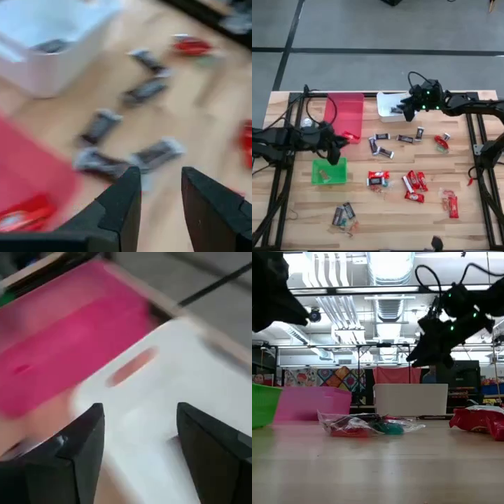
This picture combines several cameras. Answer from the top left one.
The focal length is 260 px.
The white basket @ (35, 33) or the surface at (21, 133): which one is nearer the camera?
surface at (21, 133)
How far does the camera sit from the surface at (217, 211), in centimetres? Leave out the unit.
6.7
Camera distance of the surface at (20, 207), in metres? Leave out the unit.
0.252
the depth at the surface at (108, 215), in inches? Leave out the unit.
2.6
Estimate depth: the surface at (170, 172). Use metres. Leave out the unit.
0.333
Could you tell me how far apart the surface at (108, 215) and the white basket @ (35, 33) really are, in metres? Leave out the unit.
0.427
